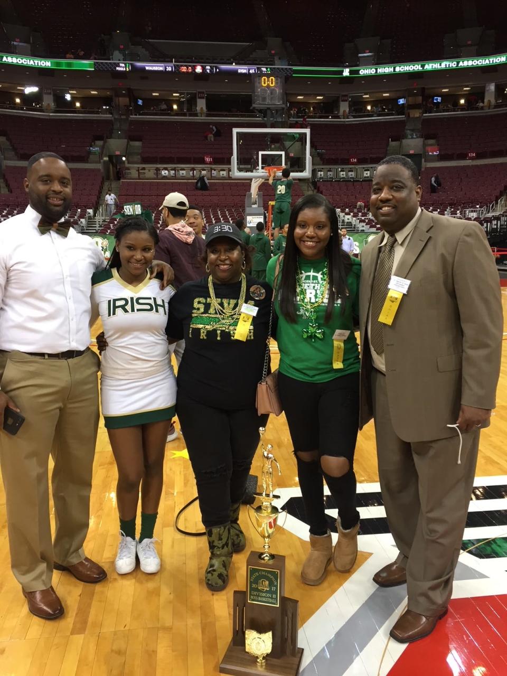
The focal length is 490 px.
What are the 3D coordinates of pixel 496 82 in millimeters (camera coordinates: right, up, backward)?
(11504, 12105, -23094)

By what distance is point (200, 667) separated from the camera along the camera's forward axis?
1691 mm

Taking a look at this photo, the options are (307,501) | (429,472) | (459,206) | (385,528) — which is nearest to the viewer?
(429,472)

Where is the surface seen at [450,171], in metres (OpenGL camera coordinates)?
(8.73, 7.38, -21.56)

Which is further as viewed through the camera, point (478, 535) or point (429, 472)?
point (478, 535)

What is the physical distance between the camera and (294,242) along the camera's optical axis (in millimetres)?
1922

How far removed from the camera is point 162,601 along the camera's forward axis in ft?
6.65

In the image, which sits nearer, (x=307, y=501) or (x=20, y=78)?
(x=307, y=501)

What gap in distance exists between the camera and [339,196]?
20.0 meters

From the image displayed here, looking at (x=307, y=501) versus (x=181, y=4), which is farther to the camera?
(x=181, y=4)

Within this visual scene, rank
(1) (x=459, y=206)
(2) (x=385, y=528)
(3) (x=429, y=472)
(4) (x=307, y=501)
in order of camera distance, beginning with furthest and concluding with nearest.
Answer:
(1) (x=459, y=206) > (2) (x=385, y=528) > (4) (x=307, y=501) > (3) (x=429, y=472)

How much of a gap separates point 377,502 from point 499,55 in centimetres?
2464

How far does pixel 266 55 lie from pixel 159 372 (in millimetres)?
25704

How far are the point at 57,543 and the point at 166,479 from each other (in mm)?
968

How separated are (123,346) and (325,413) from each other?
34.1 inches

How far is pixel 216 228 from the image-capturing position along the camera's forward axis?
1.95 m

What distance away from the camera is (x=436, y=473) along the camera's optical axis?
1.75 metres

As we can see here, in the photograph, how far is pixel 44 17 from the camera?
2292 centimetres

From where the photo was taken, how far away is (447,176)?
69.3ft

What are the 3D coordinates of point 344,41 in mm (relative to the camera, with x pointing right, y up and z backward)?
(4649, 15133, -24859)

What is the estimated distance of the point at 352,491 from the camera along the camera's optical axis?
2084 millimetres

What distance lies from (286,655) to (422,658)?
48 centimetres

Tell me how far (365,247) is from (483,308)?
1.93 feet
